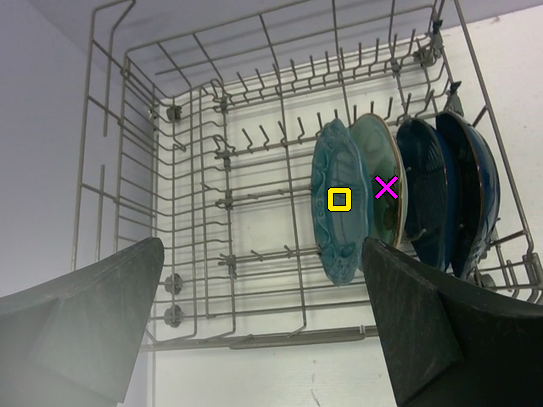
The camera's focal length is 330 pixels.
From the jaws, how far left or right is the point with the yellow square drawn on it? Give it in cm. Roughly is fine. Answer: Right 10 centimetres.
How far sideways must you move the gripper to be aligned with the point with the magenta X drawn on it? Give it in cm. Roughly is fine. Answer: Right 14 centimetres.
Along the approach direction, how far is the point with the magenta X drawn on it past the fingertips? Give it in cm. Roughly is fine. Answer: 18 centimetres.
